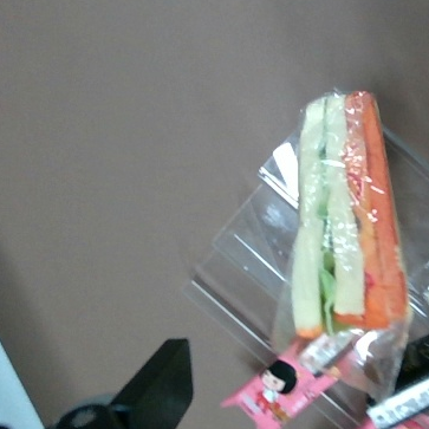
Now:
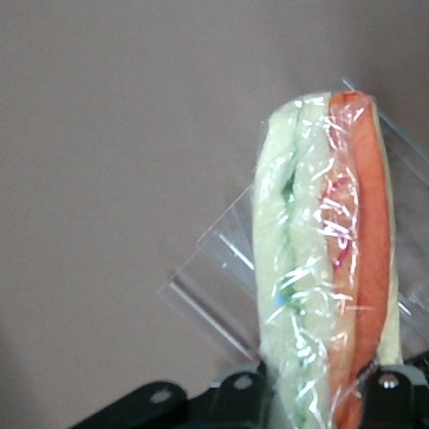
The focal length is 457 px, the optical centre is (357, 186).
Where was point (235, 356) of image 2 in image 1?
[254, 346]
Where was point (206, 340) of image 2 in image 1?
[226, 333]
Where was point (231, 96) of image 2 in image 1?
[239, 105]
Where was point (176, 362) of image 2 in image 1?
[200, 354]
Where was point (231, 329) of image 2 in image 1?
[248, 321]
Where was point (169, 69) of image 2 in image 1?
[181, 82]
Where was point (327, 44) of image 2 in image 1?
[326, 51]
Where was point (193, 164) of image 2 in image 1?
[207, 170]
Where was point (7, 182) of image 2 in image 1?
[41, 193]
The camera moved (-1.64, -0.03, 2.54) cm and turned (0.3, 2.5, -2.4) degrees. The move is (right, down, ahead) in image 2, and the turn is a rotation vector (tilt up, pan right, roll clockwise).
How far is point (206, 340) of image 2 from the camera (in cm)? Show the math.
Same point in image 1: (226, 333)
Lens distortion: small
Corrected for the turn = (226, 333) rotated by (-0.3, -2.5, 2.4) degrees = (198, 332)
Disparity in x = 198 - 206 = -8 px, too small to triangulate
Depth by eye ≈ 43.2 cm
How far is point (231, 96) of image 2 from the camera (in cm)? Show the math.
Same point in image 1: (239, 105)
Lens distortion: small
Corrected for the turn = (239, 105) rotated by (-0.3, -2.5, 2.4) degrees = (221, 101)
Disparity in x = 221 - 231 = -10 px
Pixels from centre = 221 - 357 = -136 px
Depth = (focal length · move right - pixels from centre · move ahead) / disparity = (457 · (-1.64) - (-136) · 2.54) / (-10) = (-749.48 - (-345.44)) / (-10) = -404.04 / (-10) = 40.4 cm
